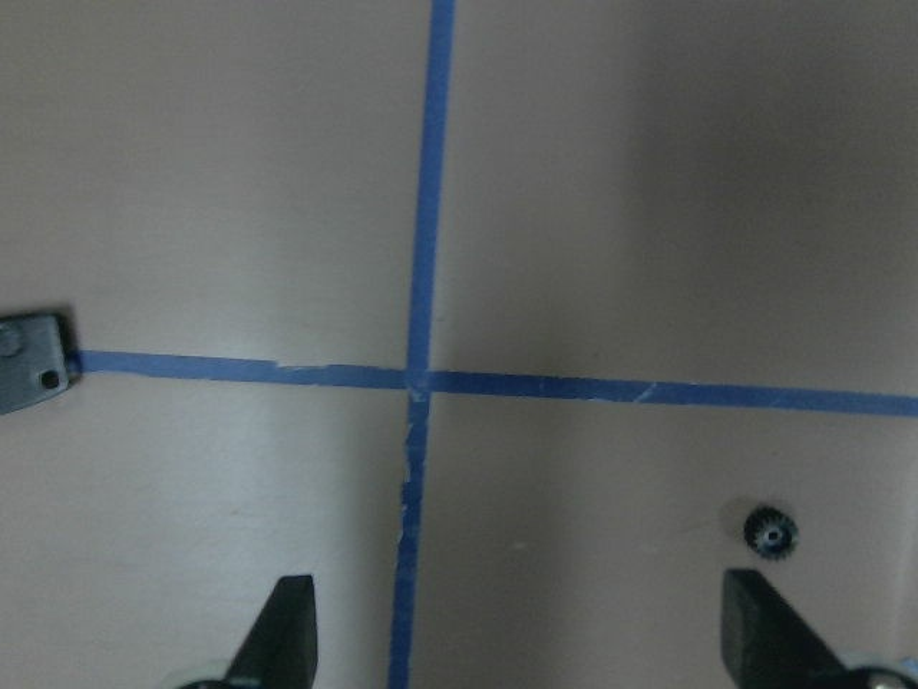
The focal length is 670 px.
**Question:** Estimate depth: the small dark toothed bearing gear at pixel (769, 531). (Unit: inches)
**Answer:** 12.2 inches.

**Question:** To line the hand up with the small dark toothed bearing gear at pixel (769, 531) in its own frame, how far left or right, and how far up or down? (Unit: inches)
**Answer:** Right 5.1 inches and down 1.8 inches.

